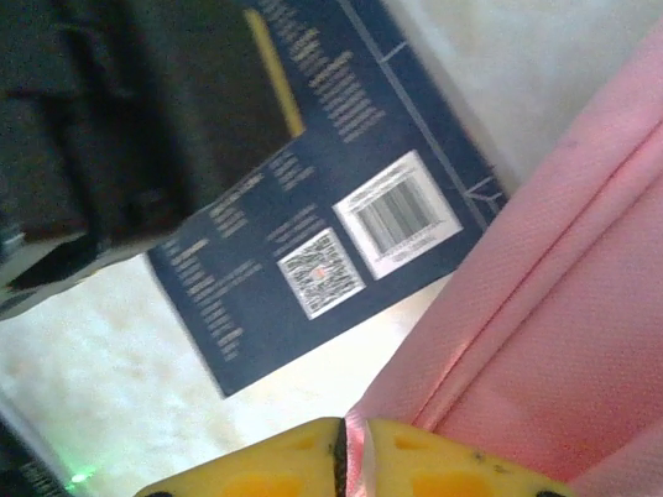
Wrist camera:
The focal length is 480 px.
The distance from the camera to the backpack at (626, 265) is 11.2 cm.
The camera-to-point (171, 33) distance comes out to 10.0 cm.
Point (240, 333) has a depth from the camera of 19.5 cm.
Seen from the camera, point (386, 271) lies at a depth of 16.4 cm.
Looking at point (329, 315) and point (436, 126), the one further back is point (329, 315).
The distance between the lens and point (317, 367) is 18.3 cm.
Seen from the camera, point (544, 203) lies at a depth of 11.0 cm.
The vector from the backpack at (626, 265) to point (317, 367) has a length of 11.2 cm.
